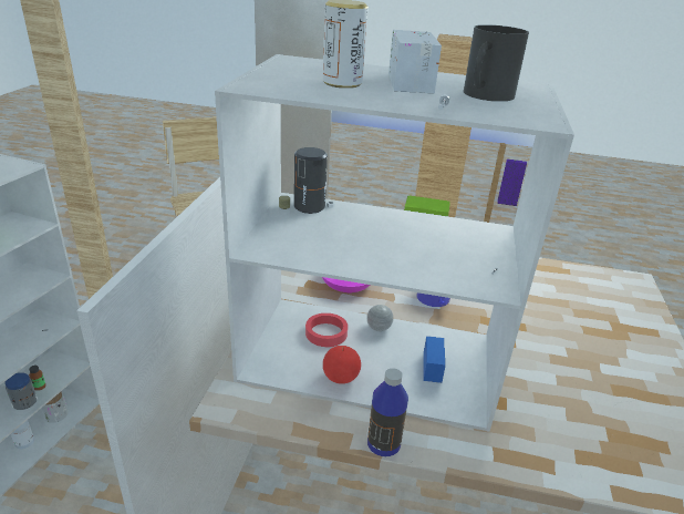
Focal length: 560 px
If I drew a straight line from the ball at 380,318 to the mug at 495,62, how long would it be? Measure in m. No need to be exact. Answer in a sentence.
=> The direct distance between the ball at 380,318 and the mug at 495,62 works out to 0.6m.
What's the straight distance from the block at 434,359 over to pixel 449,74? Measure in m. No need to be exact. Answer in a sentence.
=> The distance separating the block at 434,359 and pixel 449,74 is roughly 0.6m.
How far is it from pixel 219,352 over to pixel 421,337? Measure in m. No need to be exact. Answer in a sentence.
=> Pixel 219,352 and pixel 421,337 are 0.6m apart.
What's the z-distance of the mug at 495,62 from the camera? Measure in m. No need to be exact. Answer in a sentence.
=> Along the camera's viewing axis, the mug at 495,62 is 0.9m out.
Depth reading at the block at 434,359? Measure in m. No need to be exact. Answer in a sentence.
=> From the lens, the block at 434,359 is about 1.2m away.
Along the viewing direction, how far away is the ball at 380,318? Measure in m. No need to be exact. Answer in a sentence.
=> The z-distance from the camera to the ball at 380,318 is 1.3m.
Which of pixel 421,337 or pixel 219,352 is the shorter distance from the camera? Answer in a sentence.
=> In this photo, of pixel 421,337 and pixel 219,352, the one closer to the camera is pixel 421,337.
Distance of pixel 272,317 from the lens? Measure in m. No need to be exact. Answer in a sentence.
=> From the viewpoint of this photo, pixel 272,317 is 1.3m away.
